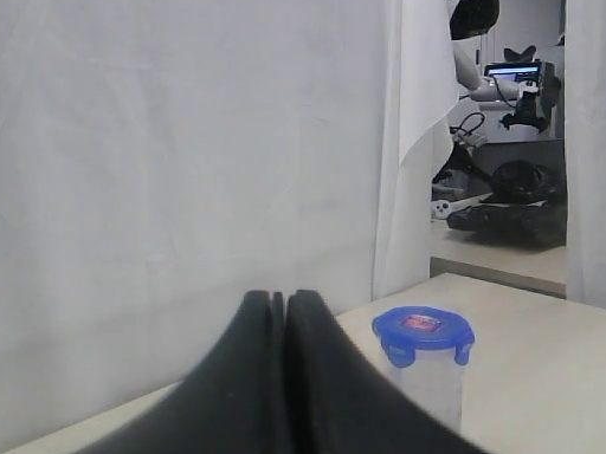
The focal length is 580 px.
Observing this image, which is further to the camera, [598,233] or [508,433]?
[598,233]

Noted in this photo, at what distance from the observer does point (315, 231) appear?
967 millimetres

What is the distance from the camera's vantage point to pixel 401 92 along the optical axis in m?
1.011

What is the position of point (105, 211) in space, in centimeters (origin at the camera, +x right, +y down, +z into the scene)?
(-24.5, -2.0, 72.1)

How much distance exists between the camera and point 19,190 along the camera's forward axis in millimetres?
650

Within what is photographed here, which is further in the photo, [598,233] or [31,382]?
[598,233]

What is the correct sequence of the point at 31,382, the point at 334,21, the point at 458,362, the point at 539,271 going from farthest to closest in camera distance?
1. the point at 539,271
2. the point at 334,21
3. the point at 31,382
4. the point at 458,362

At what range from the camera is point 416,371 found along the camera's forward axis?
1.742ft

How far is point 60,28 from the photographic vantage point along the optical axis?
0.636 meters

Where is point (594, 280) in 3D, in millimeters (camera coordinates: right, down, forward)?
(534, 98, 1094)

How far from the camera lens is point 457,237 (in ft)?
4.919

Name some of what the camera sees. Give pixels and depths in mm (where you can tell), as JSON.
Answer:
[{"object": "white curtain", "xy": [140, 125], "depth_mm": 721}, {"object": "clear container", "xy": [434, 391]}, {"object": "pale table", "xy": [588, 384], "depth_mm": 759}, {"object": "blue lid", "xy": [424, 332], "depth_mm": 528}, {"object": "lit screen", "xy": [509, 71]}]

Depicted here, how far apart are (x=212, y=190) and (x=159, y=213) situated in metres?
0.084

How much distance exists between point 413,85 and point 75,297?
639mm

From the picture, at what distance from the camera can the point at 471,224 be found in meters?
1.509

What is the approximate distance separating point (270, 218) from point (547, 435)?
46.3 cm

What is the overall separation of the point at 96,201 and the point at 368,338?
463mm

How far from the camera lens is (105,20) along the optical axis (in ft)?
2.179
